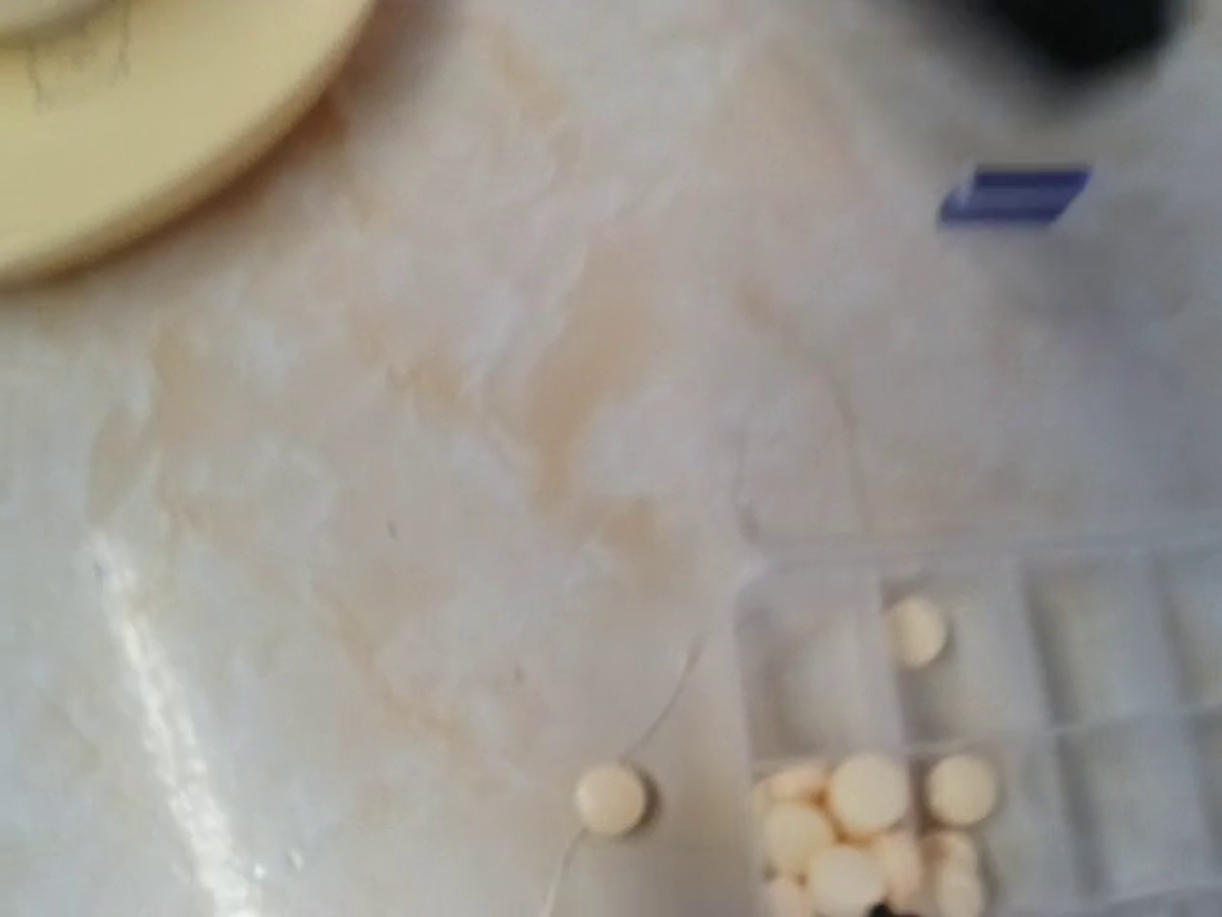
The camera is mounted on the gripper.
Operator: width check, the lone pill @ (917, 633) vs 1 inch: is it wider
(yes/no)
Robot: no
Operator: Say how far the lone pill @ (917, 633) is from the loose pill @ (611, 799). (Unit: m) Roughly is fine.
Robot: 0.06 meters
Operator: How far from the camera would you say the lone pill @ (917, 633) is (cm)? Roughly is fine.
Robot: 18 centimeters
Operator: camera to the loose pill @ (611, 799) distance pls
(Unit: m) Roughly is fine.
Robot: 0.17 meters
